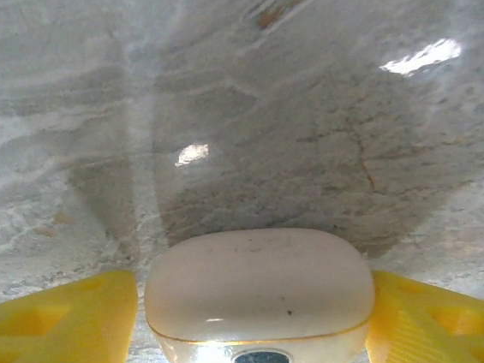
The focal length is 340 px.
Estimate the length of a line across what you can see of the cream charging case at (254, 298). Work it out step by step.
True span ≈ 4.8 cm
Edges: (144, 298), (373, 298)
Span in the image = 373 − 144 = 229 px
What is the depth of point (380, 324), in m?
0.073
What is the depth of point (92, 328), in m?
0.066
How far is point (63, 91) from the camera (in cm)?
6.4
